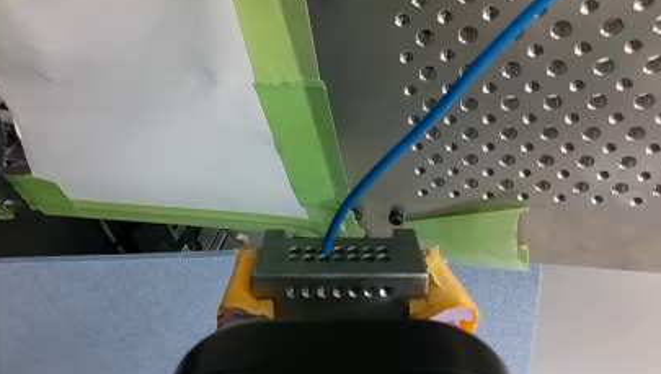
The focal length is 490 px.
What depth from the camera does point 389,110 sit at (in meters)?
0.281

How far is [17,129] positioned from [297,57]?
0.291m

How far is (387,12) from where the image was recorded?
238 mm

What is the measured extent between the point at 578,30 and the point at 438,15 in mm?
62

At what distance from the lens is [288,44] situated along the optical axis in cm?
26.7

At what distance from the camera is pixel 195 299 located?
441 mm

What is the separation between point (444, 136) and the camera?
284mm

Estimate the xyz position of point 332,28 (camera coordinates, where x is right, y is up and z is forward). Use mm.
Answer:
(1, 81, 253)

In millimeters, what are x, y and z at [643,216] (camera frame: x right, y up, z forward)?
(184, -17, 290)

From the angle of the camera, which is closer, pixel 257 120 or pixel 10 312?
pixel 257 120

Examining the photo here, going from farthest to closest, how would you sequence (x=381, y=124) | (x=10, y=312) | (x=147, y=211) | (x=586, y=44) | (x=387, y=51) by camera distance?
1. (x=10, y=312)
2. (x=147, y=211)
3. (x=381, y=124)
4. (x=387, y=51)
5. (x=586, y=44)

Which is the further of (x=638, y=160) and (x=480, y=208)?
(x=480, y=208)

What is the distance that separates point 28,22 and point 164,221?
0.194 m

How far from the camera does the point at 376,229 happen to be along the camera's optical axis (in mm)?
366

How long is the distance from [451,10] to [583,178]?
12.8 centimetres

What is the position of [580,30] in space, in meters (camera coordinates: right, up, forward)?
(0.111, 0.069, 0.221)

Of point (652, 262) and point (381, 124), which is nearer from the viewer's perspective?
point (381, 124)

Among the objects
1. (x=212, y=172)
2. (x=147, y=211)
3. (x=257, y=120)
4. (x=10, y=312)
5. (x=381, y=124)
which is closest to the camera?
(x=381, y=124)

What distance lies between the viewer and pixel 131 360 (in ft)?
1.635

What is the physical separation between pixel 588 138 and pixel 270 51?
0.177 m

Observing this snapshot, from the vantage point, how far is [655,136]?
24.9 cm

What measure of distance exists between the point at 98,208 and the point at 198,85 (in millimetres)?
220

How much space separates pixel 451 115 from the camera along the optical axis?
0.272 m
